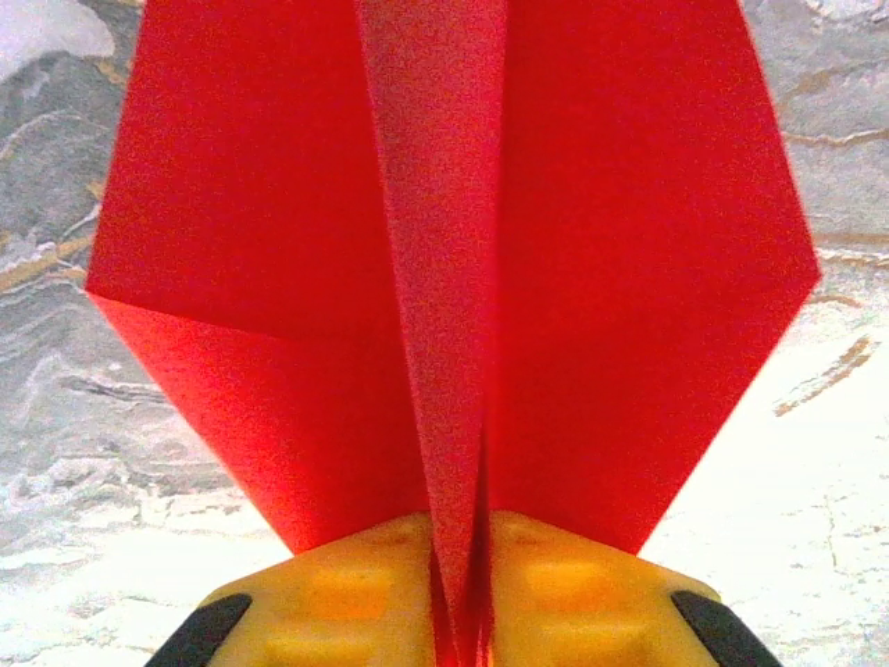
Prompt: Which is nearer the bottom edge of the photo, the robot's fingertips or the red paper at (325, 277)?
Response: the robot's fingertips

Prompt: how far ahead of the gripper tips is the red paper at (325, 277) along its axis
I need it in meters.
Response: 0.009

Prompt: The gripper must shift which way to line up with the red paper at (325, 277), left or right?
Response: left

